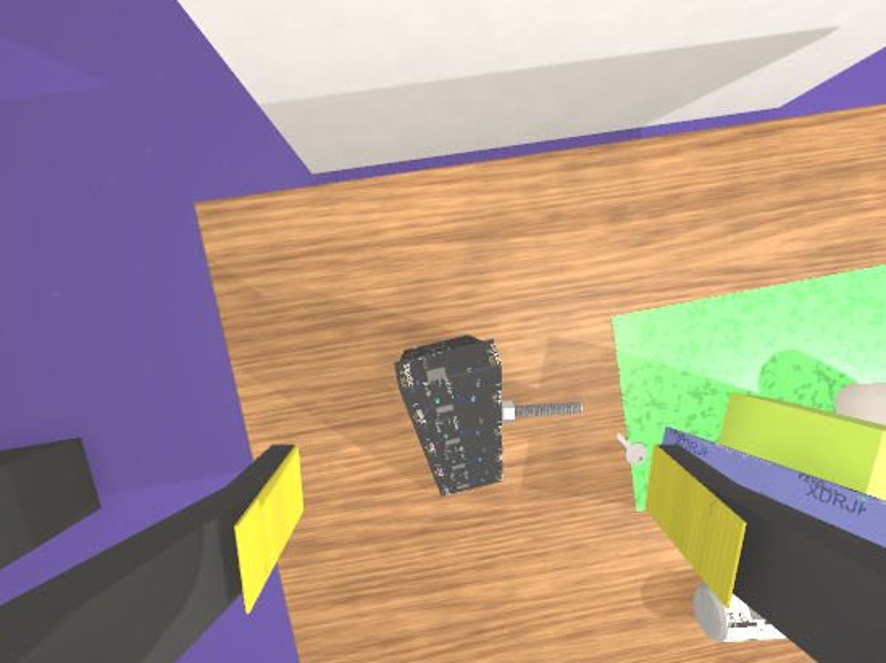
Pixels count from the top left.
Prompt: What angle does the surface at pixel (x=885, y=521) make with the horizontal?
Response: 70°.

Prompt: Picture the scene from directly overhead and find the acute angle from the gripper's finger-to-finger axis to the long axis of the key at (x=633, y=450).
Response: 46°.

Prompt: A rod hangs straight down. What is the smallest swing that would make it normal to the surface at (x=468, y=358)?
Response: 41°.

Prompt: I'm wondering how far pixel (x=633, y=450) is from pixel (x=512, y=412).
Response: 14 cm.

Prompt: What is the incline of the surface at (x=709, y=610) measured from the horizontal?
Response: 90°.

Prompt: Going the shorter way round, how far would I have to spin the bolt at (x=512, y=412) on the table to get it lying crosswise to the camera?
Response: 3°.

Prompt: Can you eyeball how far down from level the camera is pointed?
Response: 86°.

